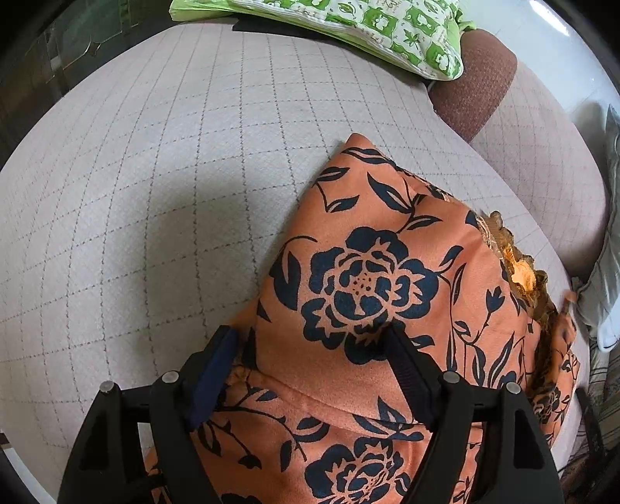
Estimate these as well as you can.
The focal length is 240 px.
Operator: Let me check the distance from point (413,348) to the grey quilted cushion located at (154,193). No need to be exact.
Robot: 179 millimetres
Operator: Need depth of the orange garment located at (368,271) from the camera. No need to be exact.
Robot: 131 millimetres
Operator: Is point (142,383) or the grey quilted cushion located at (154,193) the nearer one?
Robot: point (142,383)
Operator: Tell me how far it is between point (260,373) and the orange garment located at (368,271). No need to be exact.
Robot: 80 millimetres
